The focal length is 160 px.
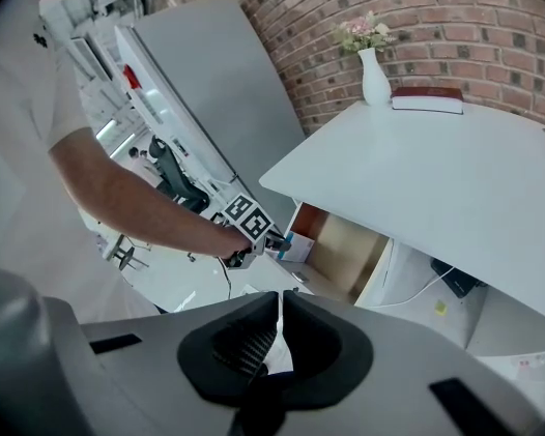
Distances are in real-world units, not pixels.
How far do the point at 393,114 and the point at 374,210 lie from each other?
1.356ft

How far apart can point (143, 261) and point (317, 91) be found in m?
3.737

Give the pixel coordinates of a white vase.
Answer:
(374, 76)

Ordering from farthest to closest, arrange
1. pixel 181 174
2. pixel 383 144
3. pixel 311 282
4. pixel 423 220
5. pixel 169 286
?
pixel 169 286, pixel 181 174, pixel 311 282, pixel 383 144, pixel 423 220

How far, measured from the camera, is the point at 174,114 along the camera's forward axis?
0.511 m

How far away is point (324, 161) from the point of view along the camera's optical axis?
36.5 centimetres

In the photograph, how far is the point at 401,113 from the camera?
344mm

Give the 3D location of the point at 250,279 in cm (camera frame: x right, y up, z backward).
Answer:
(-18.4, -50.3, -123.5)

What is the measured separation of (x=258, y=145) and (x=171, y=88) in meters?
0.478

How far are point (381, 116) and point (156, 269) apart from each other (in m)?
3.046

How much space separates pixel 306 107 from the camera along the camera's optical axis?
2.647 ft

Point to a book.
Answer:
(428, 100)

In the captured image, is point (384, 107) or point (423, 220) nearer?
point (423, 220)

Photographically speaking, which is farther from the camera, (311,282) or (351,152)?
(311,282)

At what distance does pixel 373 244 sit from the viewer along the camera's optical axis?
15.53 inches

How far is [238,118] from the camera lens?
65.5 centimetres

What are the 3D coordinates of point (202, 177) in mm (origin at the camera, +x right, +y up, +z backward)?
(-577, 329, -1201)

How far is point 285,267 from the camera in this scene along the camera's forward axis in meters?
0.431

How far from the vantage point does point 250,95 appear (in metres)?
0.642
